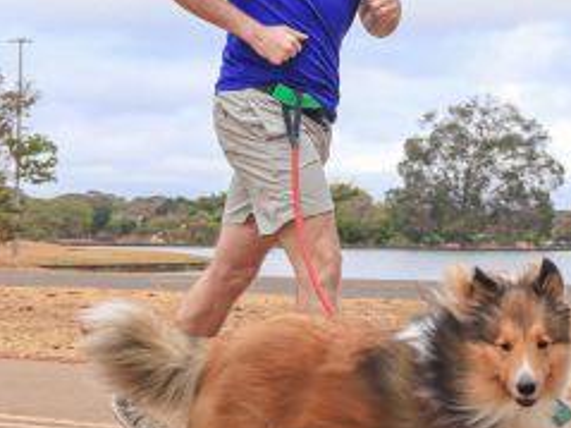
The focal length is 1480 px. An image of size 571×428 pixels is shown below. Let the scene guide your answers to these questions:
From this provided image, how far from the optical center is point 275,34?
5.95 metres

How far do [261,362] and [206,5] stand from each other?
1.70 meters

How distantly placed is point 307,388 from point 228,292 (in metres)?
1.60

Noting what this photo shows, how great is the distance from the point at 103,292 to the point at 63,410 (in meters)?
11.8

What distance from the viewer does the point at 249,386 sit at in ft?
16.5

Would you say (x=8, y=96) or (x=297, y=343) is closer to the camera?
(x=297, y=343)

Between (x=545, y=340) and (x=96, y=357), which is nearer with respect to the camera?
(x=545, y=340)

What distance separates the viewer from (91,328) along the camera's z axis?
561cm

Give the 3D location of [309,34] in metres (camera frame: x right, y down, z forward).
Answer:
(0.10, -0.75, 6.20)

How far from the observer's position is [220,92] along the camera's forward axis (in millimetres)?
6322

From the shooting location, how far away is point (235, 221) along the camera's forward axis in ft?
21.2

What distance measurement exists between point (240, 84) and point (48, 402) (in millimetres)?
4201

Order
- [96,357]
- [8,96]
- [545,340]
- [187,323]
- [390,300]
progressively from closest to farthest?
[545,340]
[96,357]
[187,323]
[390,300]
[8,96]

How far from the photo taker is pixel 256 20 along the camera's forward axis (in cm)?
618

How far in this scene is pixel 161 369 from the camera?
548 cm

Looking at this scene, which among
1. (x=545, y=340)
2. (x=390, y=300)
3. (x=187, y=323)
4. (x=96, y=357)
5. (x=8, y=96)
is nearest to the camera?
(x=545, y=340)

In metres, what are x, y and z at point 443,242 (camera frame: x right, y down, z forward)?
(8.11, 1.47, 76.04)

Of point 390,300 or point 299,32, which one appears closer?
point 299,32

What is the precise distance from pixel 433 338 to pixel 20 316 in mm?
12293

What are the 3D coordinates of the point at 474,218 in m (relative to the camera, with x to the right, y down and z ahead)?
(10.17, 0.26, 79.61)

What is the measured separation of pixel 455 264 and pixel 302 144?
5.08 ft

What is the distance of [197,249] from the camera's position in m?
68.6

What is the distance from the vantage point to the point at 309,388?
4.95 metres
